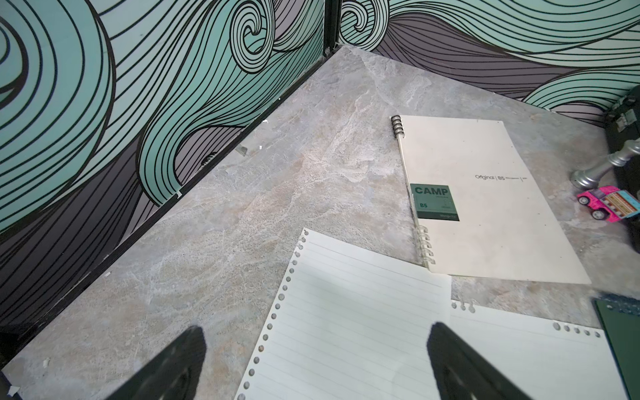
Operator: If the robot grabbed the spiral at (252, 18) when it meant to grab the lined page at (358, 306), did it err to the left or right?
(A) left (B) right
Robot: (A)
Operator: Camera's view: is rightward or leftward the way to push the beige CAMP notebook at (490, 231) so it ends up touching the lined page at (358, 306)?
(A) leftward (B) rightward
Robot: (A)
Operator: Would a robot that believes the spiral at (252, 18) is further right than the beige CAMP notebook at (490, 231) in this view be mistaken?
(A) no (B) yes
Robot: (B)
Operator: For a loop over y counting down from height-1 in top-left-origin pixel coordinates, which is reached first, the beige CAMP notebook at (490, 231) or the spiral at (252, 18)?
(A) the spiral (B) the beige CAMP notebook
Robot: (B)
